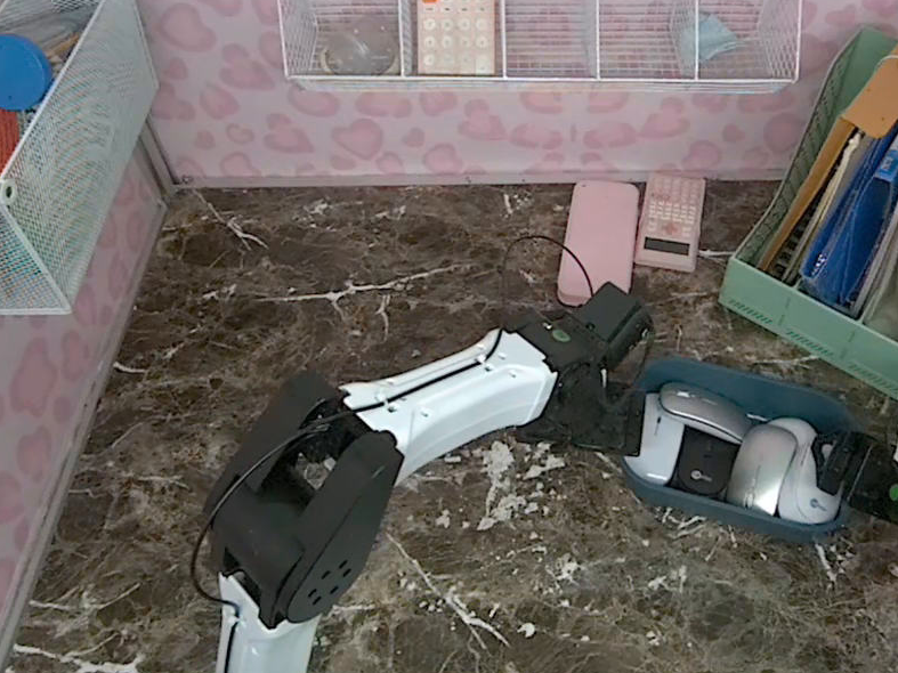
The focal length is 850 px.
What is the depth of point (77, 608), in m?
0.860
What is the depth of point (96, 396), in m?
1.061
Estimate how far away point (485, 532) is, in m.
0.905
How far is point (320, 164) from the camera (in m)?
1.260
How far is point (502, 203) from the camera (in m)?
1.213
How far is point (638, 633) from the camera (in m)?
0.836
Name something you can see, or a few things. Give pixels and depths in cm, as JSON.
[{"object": "blue folder", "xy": [848, 227], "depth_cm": 96.1}, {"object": "brown envelope folder", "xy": [892, 97], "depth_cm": 84.5}, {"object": "pink calculator in basket", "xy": [454, 1], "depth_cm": 95.6}, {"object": "white mesh side basket", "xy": [33, 254], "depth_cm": 75.3}]
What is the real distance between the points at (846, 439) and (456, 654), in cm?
42.5
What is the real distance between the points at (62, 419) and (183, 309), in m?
0.186
